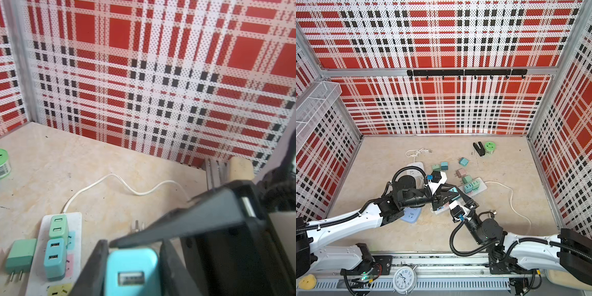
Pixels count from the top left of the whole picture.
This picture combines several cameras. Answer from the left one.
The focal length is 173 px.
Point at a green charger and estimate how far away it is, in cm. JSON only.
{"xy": [20, 256], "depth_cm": 29.8}
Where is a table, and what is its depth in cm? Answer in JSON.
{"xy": [124, 165], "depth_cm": 56.5}
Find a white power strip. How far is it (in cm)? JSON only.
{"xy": [77, 221], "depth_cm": 35.7}
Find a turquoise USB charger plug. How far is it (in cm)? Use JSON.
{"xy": [132, 277], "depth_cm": 7.8}
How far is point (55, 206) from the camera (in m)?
0.41
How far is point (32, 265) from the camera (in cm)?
28.8
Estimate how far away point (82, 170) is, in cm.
52.4
